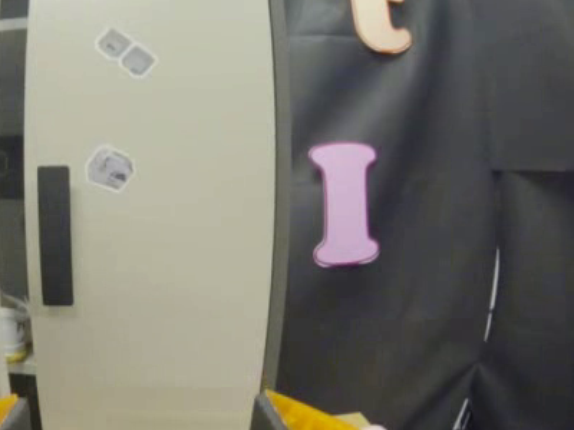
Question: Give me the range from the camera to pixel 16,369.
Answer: 0.434 meters

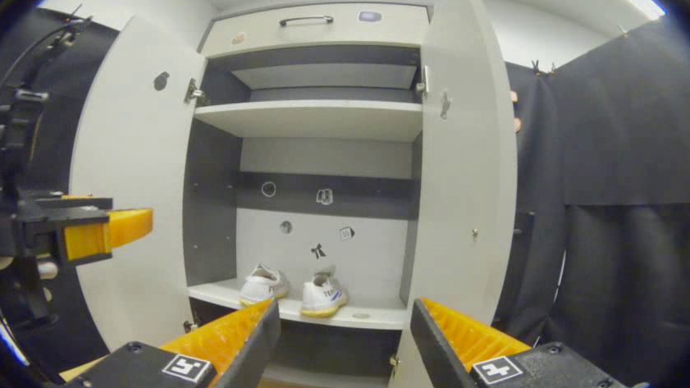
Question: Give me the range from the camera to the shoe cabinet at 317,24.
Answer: 0.435 meters

